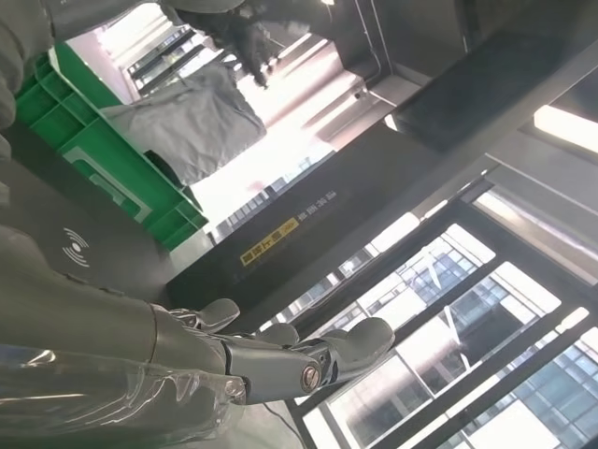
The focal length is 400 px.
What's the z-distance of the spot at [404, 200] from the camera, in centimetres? 49.9 centimetres.
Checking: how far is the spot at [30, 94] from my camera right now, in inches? 21.7 inches.
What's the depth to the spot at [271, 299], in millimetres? 499 millimetres.
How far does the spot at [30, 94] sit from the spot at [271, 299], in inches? 17.5 inches.
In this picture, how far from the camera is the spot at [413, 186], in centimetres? 49.5 centimetres.
